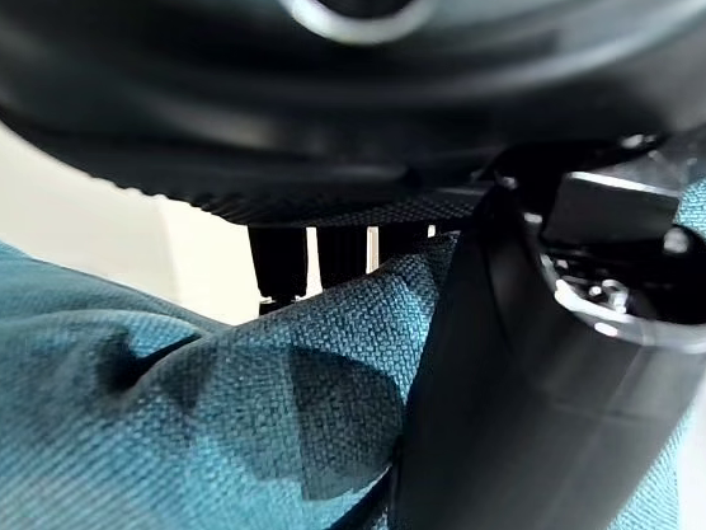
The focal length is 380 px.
distance from camera to the surface at (x=533, y=366) (centimeters): 6
distance from camera to the surface at (x=521, y=85) (centimeters): 5
distance from camera to the surface at (x=297, y=209) (centimeters): 8
distance from camera to the surface at (x=615, y=179) (centimeters): 6
distance from camera to the surface at (x=343, y=489) (centimeters): 8
distance from camera to the surface at (x=629, y=355) (centimeters): 5
